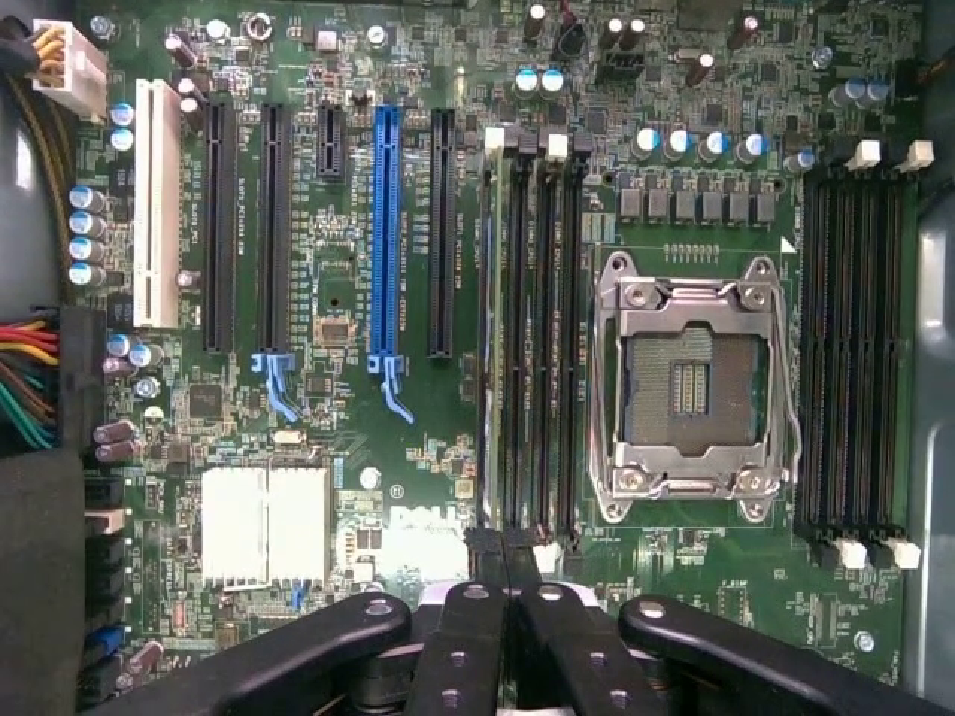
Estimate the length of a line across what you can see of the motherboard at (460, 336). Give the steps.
Actual size ≈ 30.7 cm
Edge pixels: (109, 332), (911, 342)
Size in pixels = √((911 - 109)² + (342 - 332)²) = 802 px
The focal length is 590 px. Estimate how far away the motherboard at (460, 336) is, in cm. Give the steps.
Depth = focal length · actual size / size in pixels = 590 · 30.7 / 802 = 22.6 cm
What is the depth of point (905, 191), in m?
0.225
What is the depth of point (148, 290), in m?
0.204
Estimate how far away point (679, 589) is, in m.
0.227
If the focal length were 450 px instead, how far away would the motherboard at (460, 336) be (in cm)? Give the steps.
Depth = focal length · actual size / size in pixels = 450 · 30.7 / 802 = 17.2 cm
